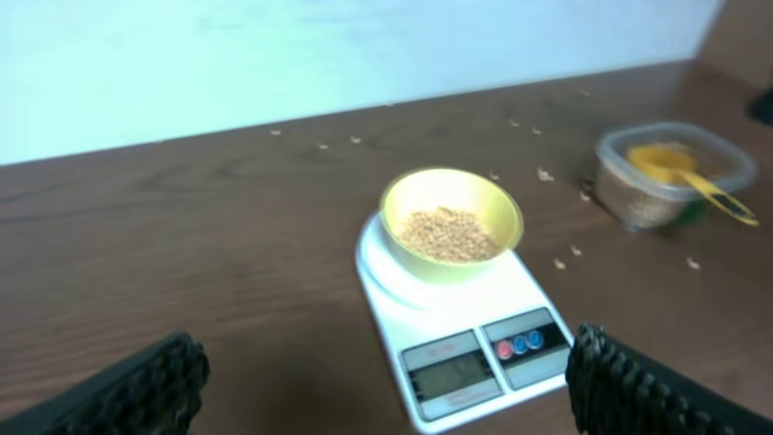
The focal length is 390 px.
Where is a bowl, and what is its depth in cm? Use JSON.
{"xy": [430, 187], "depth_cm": 38.6}
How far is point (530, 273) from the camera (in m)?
0.40
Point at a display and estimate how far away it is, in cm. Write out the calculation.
Pixel: (441, 378)
Endpoints: (414, 387), (484, 364)
Apparent size = sqrt((484 - 414)^2 + (387 - 364)^2) = 74 px
Physical size ≈ 5.9 cm
Depth = focal length * physical size / apparent size = 390 * 5.9 / 74 = 31.1 cm
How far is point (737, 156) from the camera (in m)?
0.45
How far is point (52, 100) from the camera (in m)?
0.47
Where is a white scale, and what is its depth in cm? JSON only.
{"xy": [476, 336], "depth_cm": 32.4}
